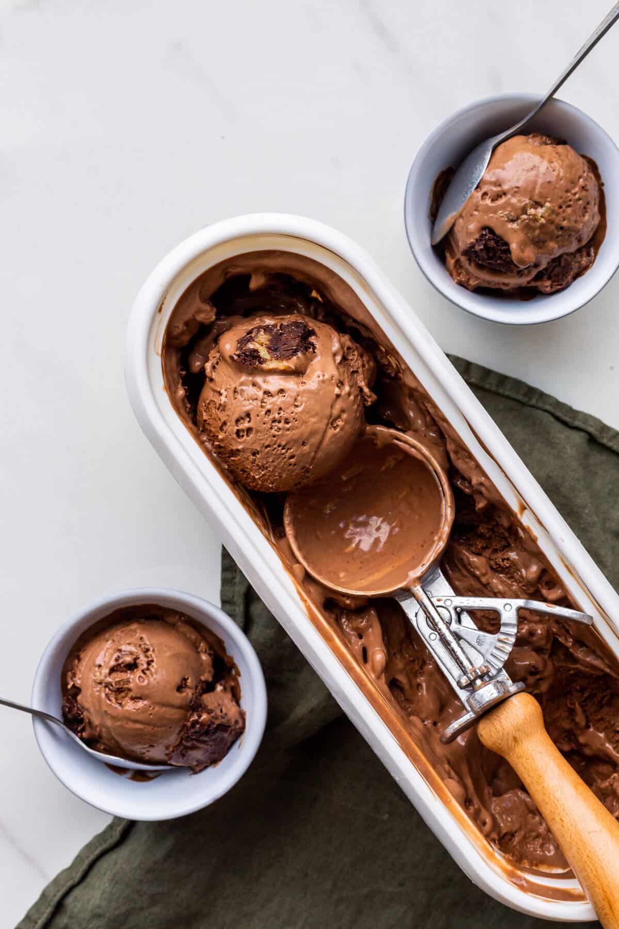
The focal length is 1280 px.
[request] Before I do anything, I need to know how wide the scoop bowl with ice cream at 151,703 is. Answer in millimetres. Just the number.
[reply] 94
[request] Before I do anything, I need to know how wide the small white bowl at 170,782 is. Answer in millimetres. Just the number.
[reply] 94
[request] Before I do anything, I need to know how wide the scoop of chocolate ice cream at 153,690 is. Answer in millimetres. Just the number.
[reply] 76
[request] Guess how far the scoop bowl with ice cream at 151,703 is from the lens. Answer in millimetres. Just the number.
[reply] 507
